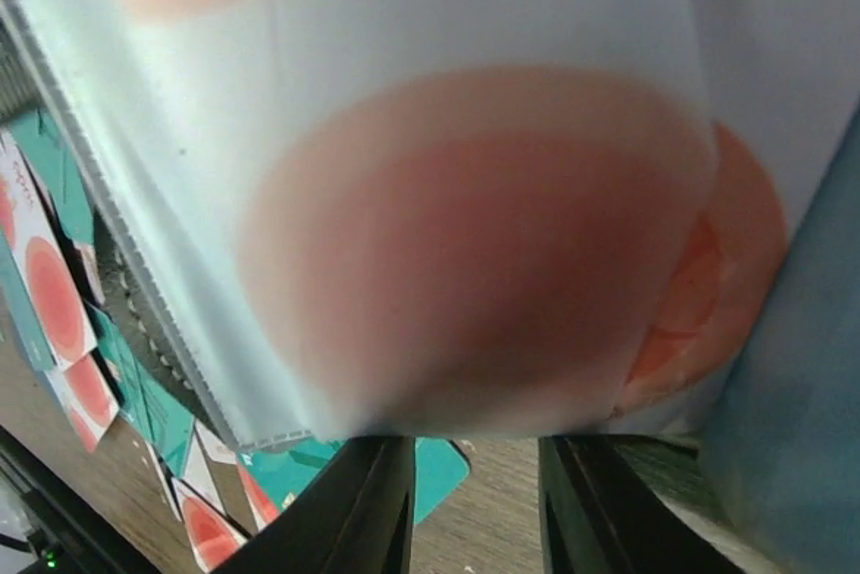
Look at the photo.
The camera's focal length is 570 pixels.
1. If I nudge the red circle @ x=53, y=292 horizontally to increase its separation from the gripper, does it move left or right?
left
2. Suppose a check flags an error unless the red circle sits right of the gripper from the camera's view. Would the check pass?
no
